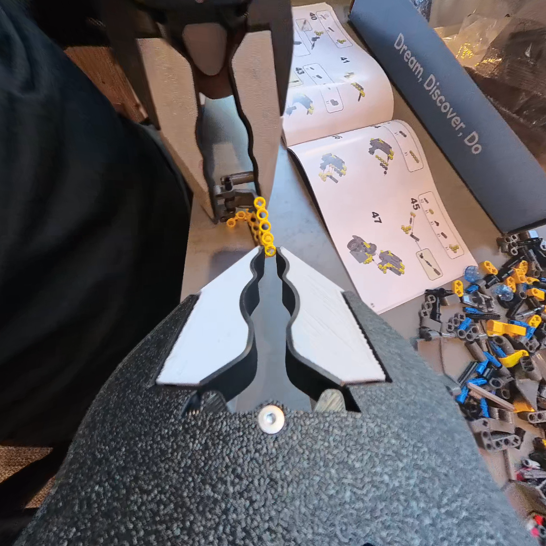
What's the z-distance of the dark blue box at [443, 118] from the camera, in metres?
0.236
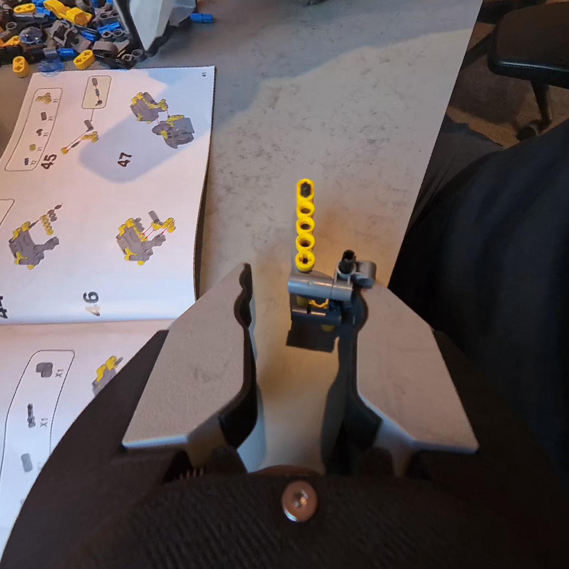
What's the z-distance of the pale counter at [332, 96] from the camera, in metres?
0.203
